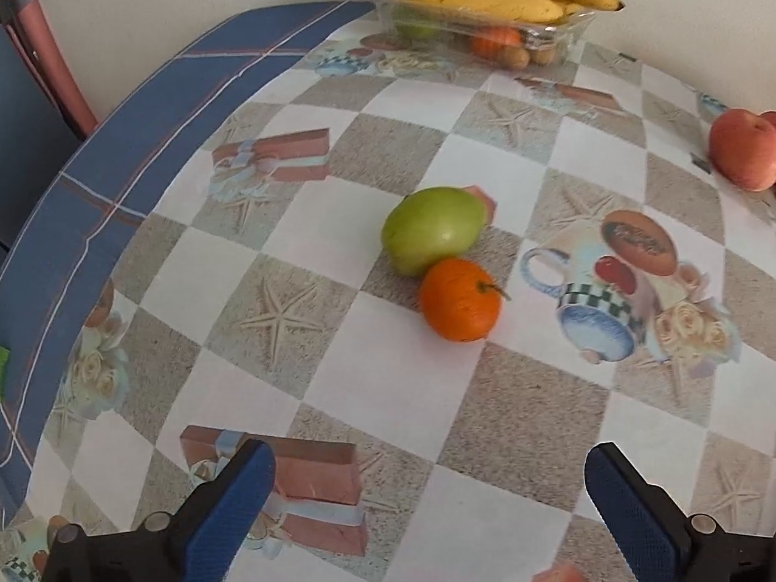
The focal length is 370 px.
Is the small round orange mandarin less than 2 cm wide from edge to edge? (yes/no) No
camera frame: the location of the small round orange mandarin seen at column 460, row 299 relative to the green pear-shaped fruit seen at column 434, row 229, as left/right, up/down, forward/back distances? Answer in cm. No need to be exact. Right by 1 cm, down by 3 cm and back by 1 cm
